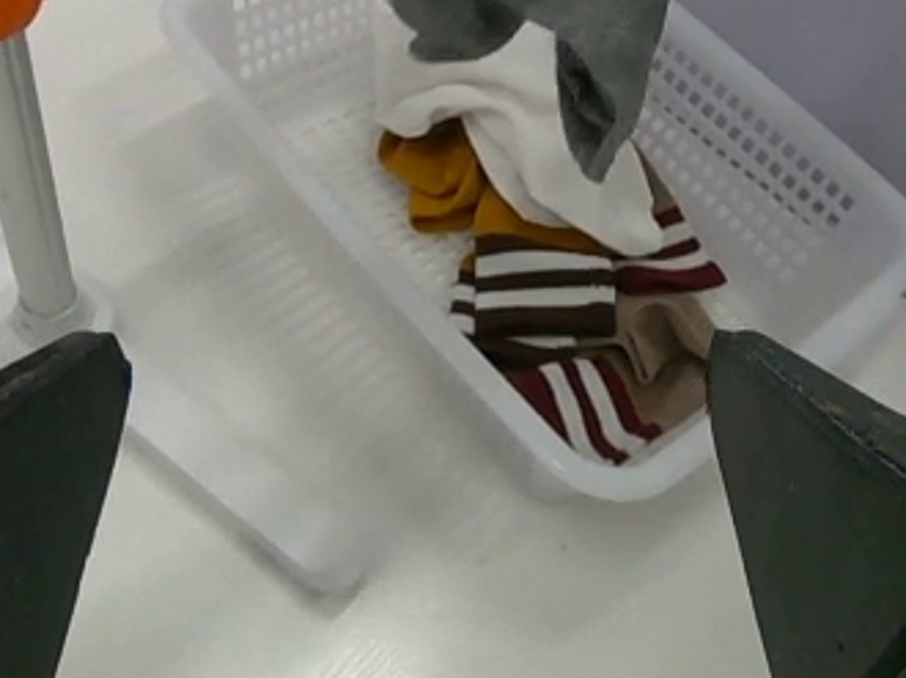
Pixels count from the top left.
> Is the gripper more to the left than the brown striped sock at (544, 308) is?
yes
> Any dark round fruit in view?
no
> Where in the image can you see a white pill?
not in the image
